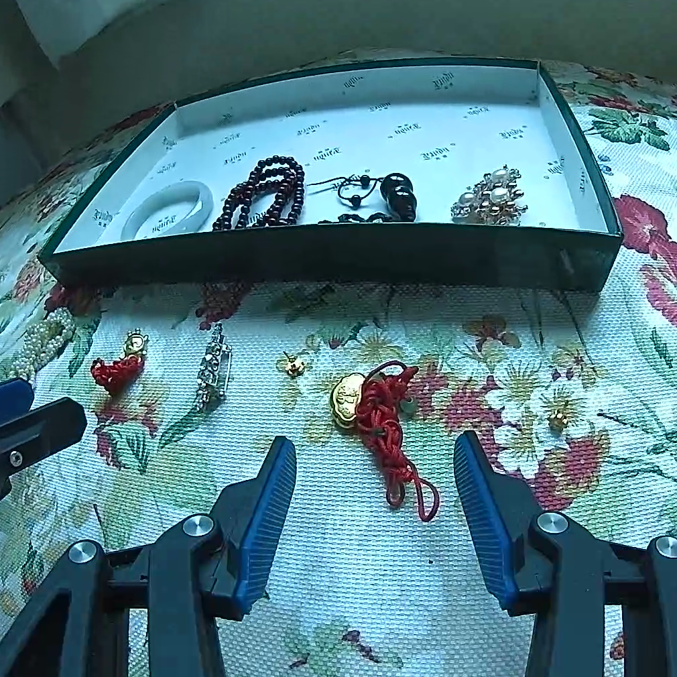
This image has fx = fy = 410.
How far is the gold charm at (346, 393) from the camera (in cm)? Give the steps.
Real size ~ 2.0 cm
Opposite edges: (338, 425), (351, 374)
Size in pixels = sqrt((351 - 338)**2 + (425 - 374)**2) = 53 px
Distance = focal length * real size / size in pixels = 410 * 2.0 / 53 = 15.5 cm
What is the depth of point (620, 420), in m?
0.131
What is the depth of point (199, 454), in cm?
14.9
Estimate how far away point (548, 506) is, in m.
0.120
